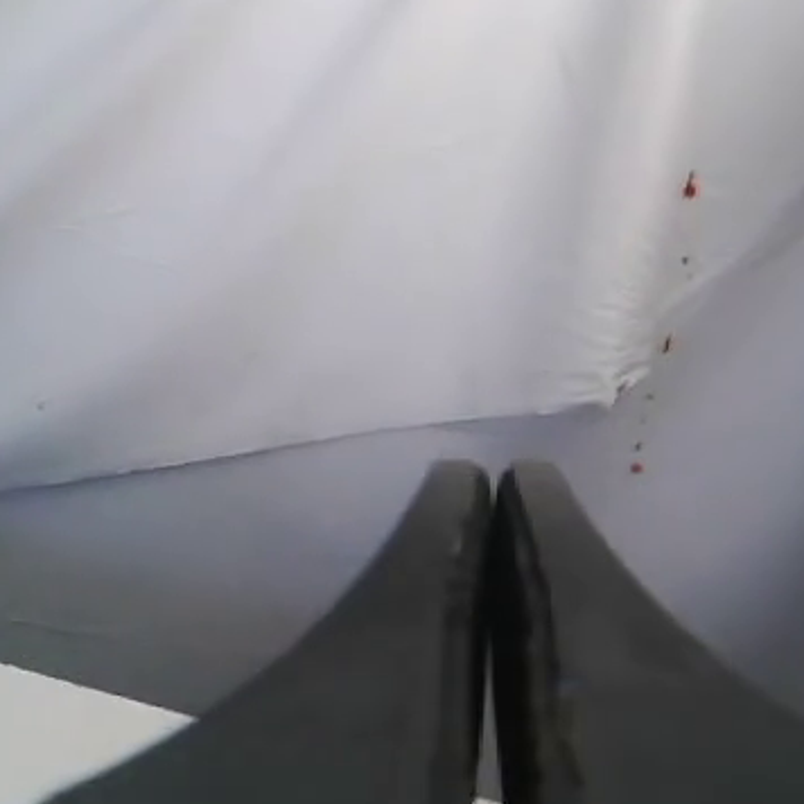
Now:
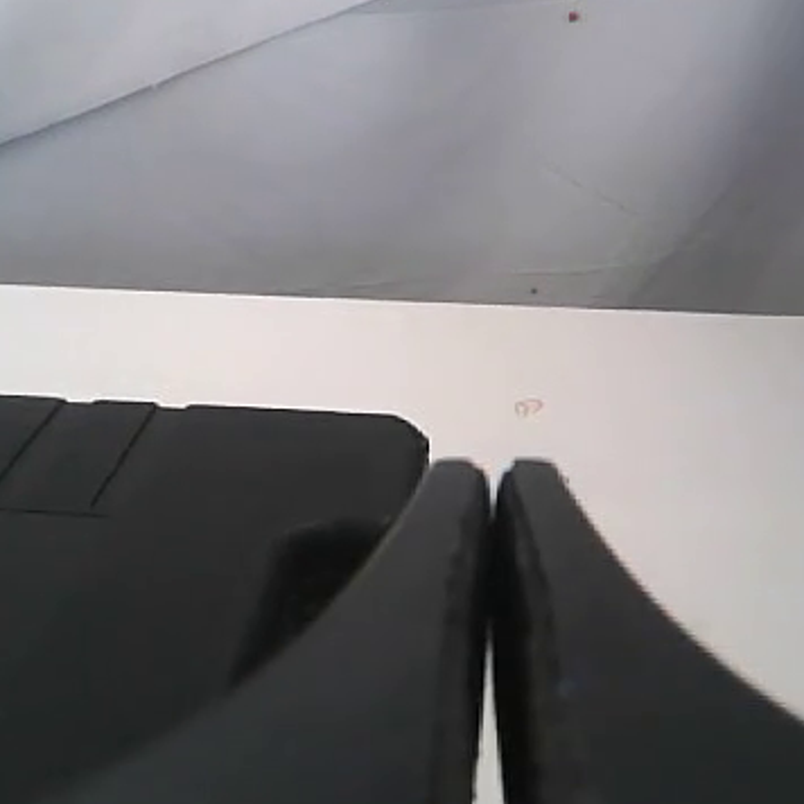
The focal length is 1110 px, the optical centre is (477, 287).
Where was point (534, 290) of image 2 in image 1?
hidden
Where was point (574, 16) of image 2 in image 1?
[637, 468]
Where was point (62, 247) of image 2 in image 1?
[115, 579]
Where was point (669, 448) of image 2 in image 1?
out of view
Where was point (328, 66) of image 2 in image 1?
[400, 470]
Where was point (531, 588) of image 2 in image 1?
on the gripper
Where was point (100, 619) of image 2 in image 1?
out of view
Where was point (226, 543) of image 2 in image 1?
out of view
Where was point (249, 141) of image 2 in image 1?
[312, 520]
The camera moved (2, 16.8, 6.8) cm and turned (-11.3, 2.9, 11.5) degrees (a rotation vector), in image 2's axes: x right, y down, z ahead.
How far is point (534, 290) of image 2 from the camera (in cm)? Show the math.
Match in image 1: hidden, so can't triangulate
Depth by eye ≈ 101.9 cm
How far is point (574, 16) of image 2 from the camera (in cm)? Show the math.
Match in image 1: (637, 468)
Lens distortion: small
Corrected for the turn = (637, 468) rotated by (11.3, -2.9, -11.5) degrees = (589, 219)
Shift in y = 219 - 16 = 203 px
Pixels from centre = 219 - 287 = -68 px
Depth = (focal length × move down - pixels from centre × move ahead) / shift = (1110 × 16.8 - (-68) × 6.8) / 203 = (18648 - (-462.4)) / 203 = 19110.4 / 203 = 94.1 cm
